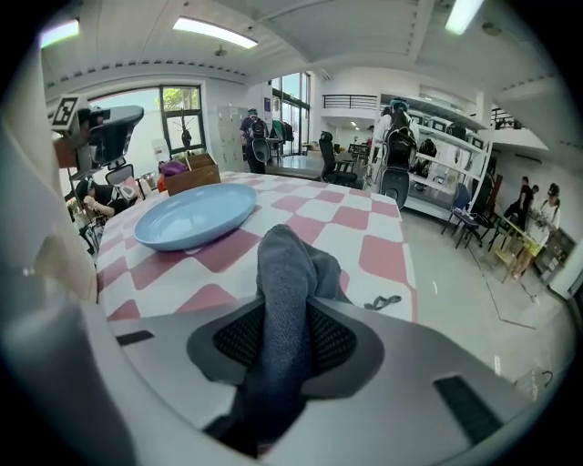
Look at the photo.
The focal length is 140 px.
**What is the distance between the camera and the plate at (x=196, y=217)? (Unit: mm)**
Estimated at 258 mm.

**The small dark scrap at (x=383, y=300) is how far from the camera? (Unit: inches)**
4.5 in or so.

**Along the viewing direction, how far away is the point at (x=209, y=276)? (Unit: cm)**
Around 14.3 cm.

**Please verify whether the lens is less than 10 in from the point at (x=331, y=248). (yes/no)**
yes

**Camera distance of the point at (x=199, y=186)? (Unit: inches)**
17.0 in.

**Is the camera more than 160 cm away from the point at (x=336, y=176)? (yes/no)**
yes

